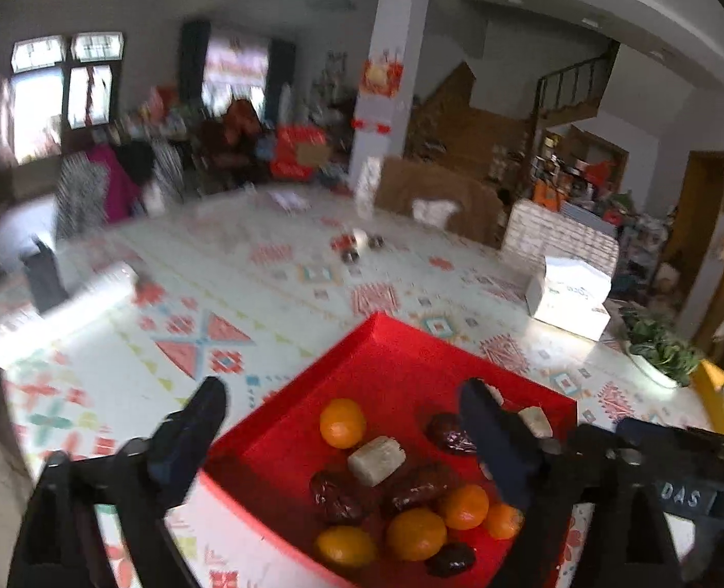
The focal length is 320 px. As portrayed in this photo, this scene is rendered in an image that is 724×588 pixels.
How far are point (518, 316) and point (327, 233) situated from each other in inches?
14.55

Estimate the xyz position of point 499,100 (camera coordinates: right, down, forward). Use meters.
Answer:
(2.094, -2.850, 3.743)

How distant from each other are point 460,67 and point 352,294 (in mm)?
4662

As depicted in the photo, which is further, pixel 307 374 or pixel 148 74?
pixel 148 74

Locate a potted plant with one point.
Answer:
(659, 346)

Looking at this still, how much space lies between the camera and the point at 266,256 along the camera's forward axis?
464mm

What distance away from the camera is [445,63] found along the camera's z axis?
12.786ft

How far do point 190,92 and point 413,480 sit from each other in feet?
19.385

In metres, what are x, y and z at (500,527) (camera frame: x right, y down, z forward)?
(0.091, 0.148, 0.147)

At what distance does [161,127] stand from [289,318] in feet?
13.133

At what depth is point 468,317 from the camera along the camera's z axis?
41.4 centimetres

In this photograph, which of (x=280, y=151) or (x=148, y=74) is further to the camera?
(x=148, y=74)

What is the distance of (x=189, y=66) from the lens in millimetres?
3643

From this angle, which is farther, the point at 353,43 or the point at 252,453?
the point at 353,43

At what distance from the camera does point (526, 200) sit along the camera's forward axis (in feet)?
2.831

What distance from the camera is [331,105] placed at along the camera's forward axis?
2.599 meters

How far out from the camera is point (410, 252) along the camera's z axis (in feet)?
1.904

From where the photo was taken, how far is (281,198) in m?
0.762

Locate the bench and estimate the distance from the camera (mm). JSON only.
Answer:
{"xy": [294, 300], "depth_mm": 376}
